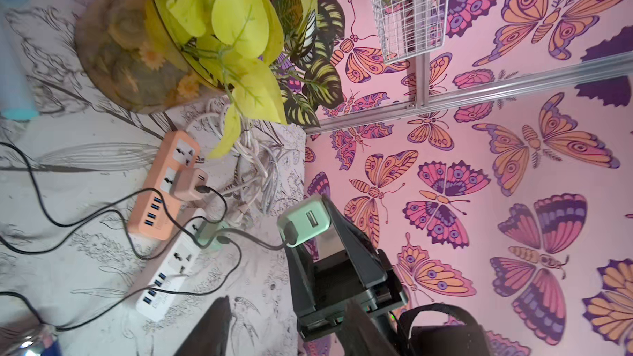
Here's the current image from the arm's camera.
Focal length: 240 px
Could you estimate how far the white power strip at column 165, row 271 is from the camera?
336 mm

Forward distance along the gripper's axis, fingertips to the orange power strip at column 149, row 222?
202 mm

Tool tip moves 40 mm along its heading. Still short of the mint-green charging adapter at column 307, row 216 afterwards?
yes

How far laterally do the gripper fingers have to travel to be aligned with the white power strip at column 165, row 271?
left by 175 mm

The orange power strip at column 149, row 222 is on the left or the right of the end effector?
left

